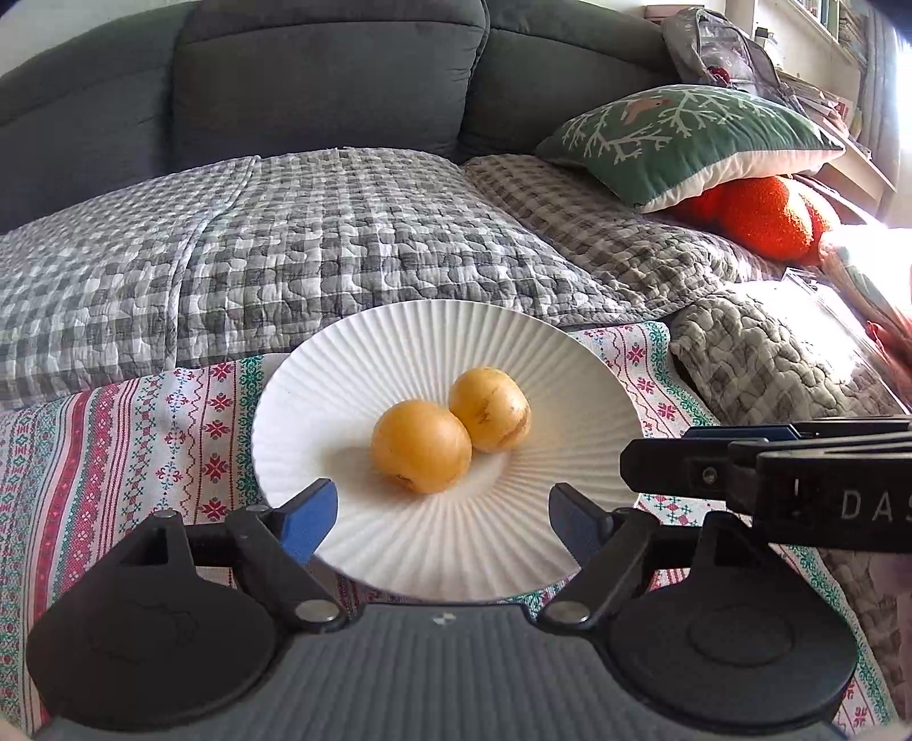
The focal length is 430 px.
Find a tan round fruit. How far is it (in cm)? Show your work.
Position in the image: (419, 443)
Edges: (379, 419), (465, 472)
Size in the image = sqrt((465 - 379)^2 + (472 - 419)^2) = 101 px
Physical size: about 5.0 cm
Depth = focal length * physical size / size in the image = 430 * 5.0 / 101 = 21.3 cm
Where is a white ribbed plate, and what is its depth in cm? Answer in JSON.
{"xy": [479, 538], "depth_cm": 19.0}
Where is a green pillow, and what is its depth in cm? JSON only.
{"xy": [660, 145], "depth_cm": 37.1}
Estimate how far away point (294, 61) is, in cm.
53.2
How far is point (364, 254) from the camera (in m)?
0.319
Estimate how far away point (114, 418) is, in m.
0.232
